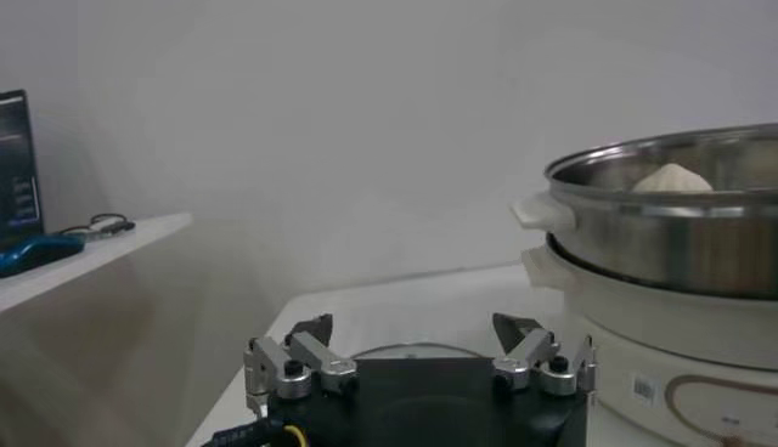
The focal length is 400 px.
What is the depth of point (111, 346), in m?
0.877
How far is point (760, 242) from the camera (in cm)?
23.8
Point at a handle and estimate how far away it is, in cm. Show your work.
Position in the image: (543, 214)
Endpoints: (517, 216), (572, 209)
Size in the image = √((572 - 517)² + (216 - 209)²) = 55 px
Real size ≈ 4.7 cm
Distance = focal length · real size / size in the image = 400 · 4.7 / 55 = 34.2 cm
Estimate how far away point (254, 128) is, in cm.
71.8
